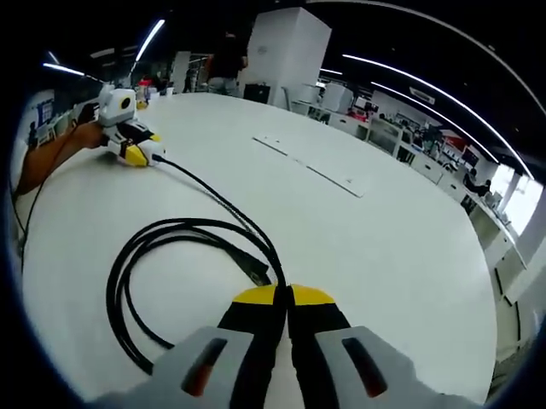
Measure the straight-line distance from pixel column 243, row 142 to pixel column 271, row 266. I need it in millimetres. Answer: Approx. 329 millimetres.
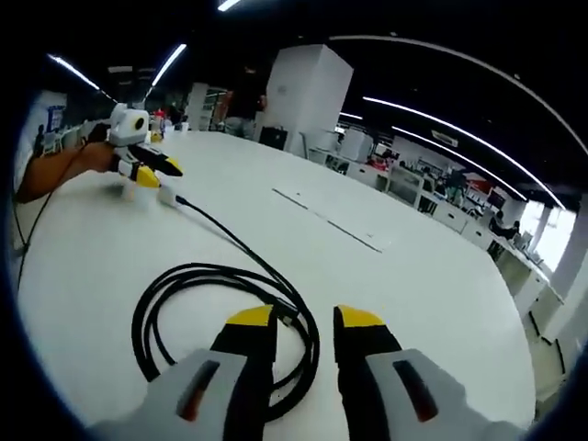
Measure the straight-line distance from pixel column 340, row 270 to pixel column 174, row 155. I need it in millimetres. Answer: Approx. 703 millimetres.
